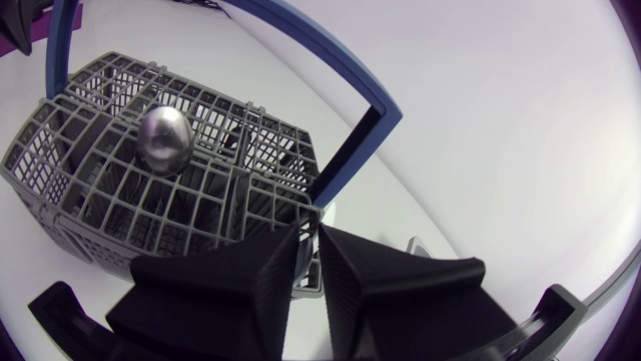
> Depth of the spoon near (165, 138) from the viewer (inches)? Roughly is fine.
3
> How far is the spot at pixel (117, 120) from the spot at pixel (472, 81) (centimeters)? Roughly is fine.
62
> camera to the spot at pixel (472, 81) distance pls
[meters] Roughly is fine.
0.41
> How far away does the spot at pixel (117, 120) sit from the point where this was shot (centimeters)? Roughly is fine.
10
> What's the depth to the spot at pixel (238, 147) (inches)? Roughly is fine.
6
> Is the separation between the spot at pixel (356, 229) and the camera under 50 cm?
Yes
